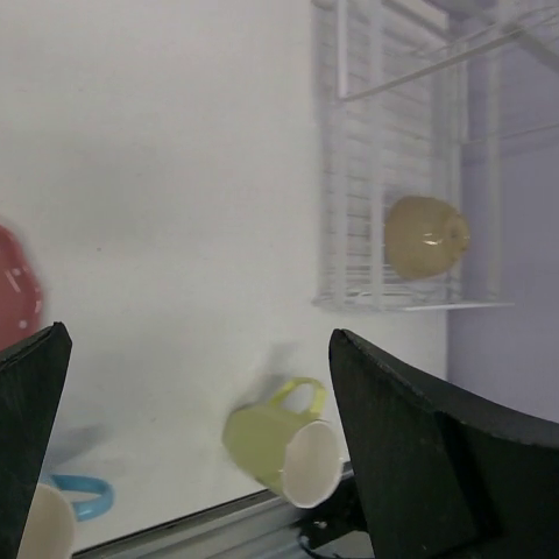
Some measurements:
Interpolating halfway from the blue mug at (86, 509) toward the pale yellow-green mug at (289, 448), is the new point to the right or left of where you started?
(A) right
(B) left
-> A
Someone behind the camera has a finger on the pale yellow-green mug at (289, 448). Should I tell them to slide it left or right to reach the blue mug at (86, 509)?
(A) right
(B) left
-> B
